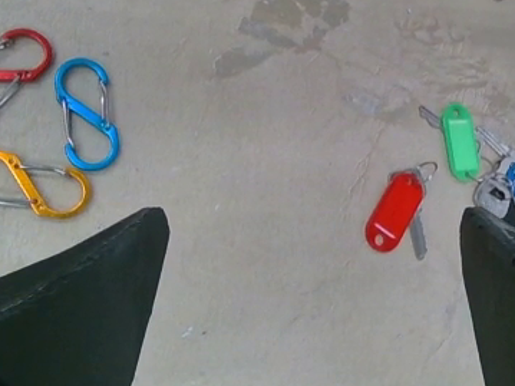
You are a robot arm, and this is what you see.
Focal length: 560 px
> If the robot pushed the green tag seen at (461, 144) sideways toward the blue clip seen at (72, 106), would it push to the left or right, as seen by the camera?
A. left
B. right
A
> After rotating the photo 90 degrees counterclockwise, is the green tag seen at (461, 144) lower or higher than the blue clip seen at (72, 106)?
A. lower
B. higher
B
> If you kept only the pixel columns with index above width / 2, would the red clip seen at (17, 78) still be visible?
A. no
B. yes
A
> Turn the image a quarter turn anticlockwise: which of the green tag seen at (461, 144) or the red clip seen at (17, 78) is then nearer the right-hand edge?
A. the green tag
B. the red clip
A
